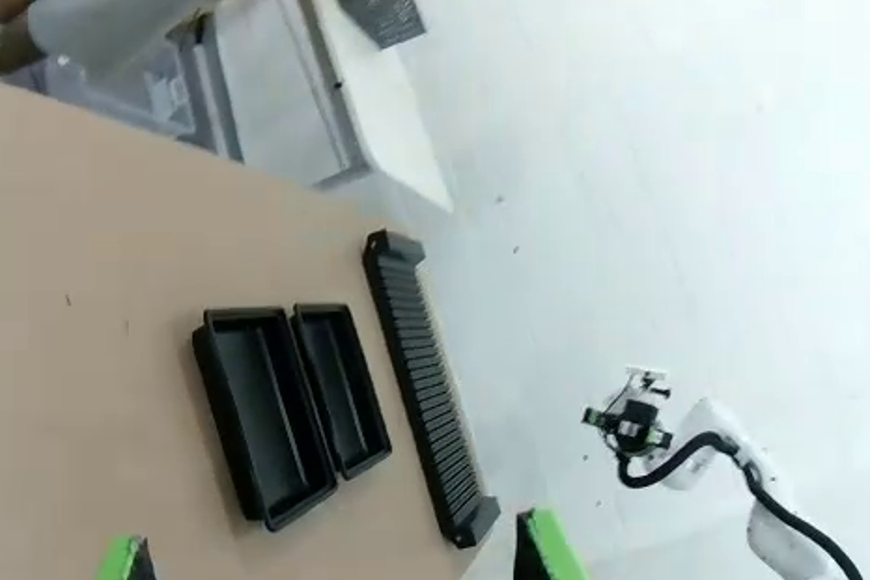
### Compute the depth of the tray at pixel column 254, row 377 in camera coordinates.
Looks like 62.4 cm.

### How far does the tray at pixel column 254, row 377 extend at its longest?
Probably 18.9 cm.

